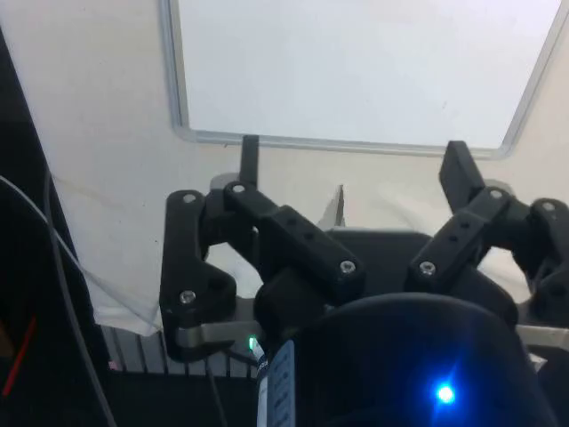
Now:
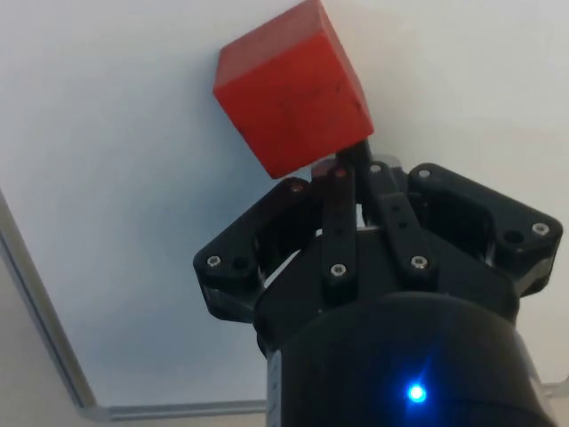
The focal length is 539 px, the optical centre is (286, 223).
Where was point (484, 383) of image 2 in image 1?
on the gripper
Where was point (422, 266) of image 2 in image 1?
moved
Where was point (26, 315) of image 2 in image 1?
[155, 38]
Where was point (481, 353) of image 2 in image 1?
on the gripper
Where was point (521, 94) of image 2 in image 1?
out of view
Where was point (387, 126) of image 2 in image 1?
out of view
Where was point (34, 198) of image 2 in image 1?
out of view
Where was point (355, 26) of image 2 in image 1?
out of view
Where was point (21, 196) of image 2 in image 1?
out of view
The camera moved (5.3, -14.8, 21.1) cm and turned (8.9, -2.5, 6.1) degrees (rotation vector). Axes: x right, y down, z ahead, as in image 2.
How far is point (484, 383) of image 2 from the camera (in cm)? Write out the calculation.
Same point in image 1: it moves with the camera, so can't triangulate
Depth by eye ≈ 10.1 cm
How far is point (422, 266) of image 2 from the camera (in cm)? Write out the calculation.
Same point in image 1: it moved, so can't triangulate
Depth by eye ≈ 13.2 cm
